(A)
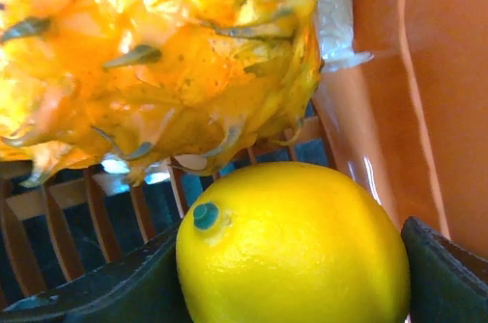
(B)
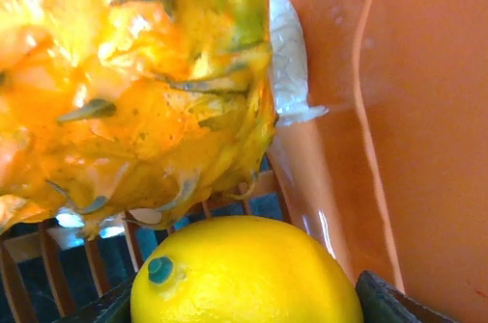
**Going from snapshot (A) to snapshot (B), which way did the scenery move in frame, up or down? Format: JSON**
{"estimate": "down"}

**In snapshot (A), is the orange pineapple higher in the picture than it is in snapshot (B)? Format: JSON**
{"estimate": "yes"}

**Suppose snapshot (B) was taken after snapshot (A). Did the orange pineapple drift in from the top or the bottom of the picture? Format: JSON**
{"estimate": "the top"}

